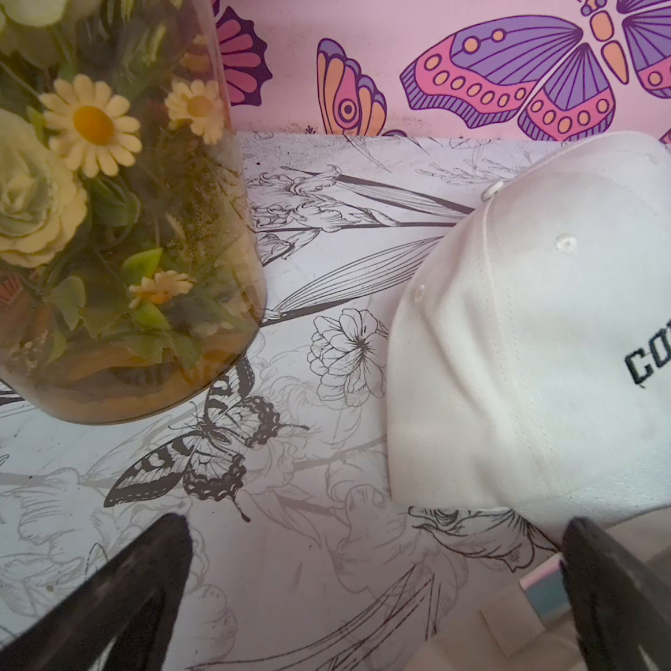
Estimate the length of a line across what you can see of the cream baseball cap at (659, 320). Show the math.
Actual size ≈ 14.9 cm
Endpoints: (650, 509), (668, 154)
Size in pixels = sqrt((668 - 650)^2 + (509 - 154)^2) = 355 px
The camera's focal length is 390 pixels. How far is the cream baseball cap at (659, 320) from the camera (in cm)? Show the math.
Depth = focal length * actual size / size in pixels = 390 * 14.9 / 355 = 16.4 cm
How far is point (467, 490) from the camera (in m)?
0.16
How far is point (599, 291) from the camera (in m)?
0.15
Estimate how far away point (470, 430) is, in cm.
15.5
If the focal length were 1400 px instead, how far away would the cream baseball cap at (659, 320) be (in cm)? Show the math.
Depth = focal length * actual size / size in pixels = 1400 * 14.9 / 355 = 58.8 cm
